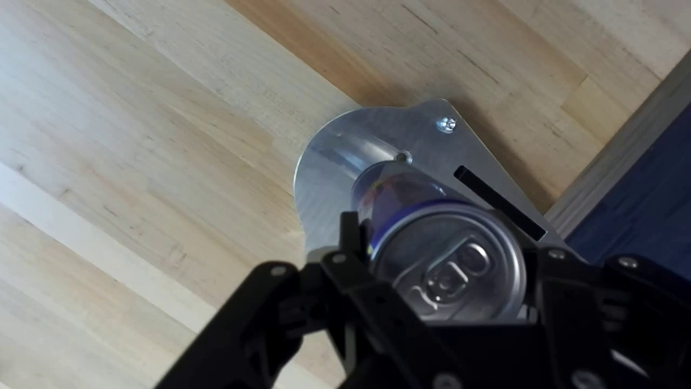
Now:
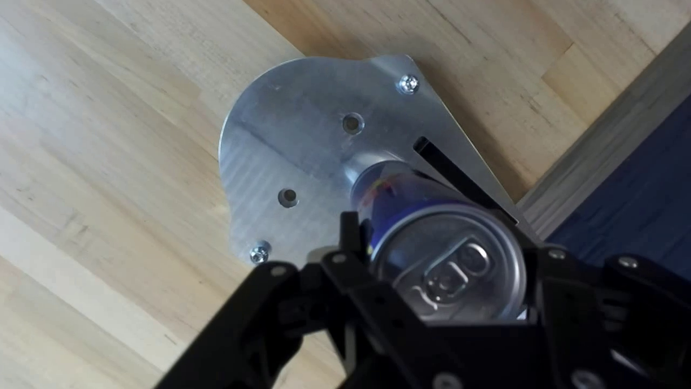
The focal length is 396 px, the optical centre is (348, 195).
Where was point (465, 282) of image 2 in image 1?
moved
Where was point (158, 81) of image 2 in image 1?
[240, 133]
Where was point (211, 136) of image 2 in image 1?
[284, 175]
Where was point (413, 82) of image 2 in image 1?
[452, 123]
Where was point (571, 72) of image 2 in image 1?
[586, 101]
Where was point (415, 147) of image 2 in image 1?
[456, 174]
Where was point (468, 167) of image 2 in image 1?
[501, 188]
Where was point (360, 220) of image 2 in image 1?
on the gripper
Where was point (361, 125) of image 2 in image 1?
[410, 160]
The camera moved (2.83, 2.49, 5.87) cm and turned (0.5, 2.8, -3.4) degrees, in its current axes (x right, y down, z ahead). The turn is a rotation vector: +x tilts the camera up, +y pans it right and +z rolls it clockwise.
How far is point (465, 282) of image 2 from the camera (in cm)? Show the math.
Match in image 1: it moved, so can't triangulate
Depth by eye ≈ 12.8 cm
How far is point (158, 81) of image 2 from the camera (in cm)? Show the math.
Match in image 1: (240, 133)
Lens distortion: small
Corrected for the turn = (240, 133) rotated by (-0.5, -2.8, 3.4) degrees = (223, 129)
Shift in x = 223 − 158 = 65 px
Pixels from centre = 223 − 348 = -125 px
Depth = (focal length × move right − pixels from centre × move ahead) ÷ shift = (396 × 2.83 − (-125) × 5.87) ÷ 65 = (1120.68 − (-733.75)) ÷ 65 = 1854.43 ÷ 65 = 28.5 cm
